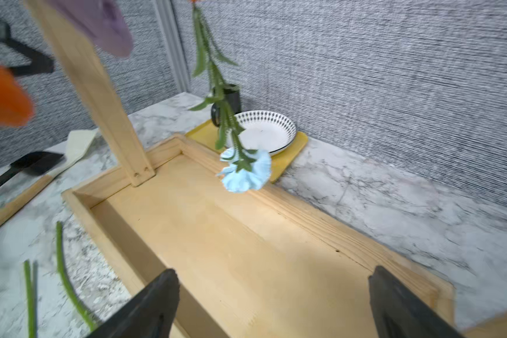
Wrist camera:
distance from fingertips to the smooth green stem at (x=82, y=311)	33.8 cm
